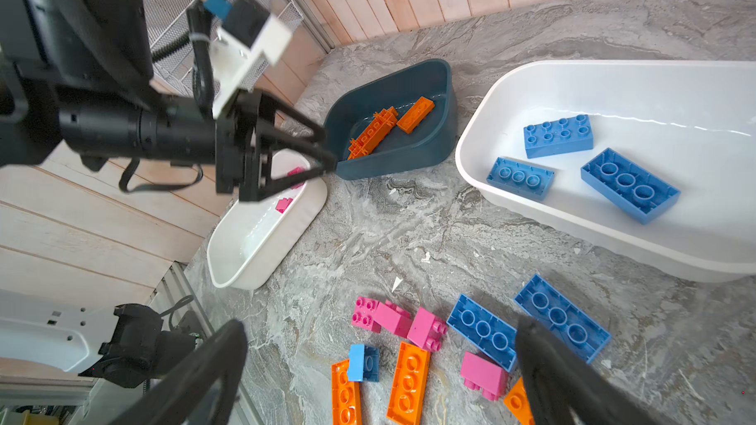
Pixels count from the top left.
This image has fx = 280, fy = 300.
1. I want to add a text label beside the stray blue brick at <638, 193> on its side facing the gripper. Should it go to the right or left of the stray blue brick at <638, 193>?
Left.
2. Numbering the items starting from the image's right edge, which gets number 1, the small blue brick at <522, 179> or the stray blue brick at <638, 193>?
The stray blue brick.
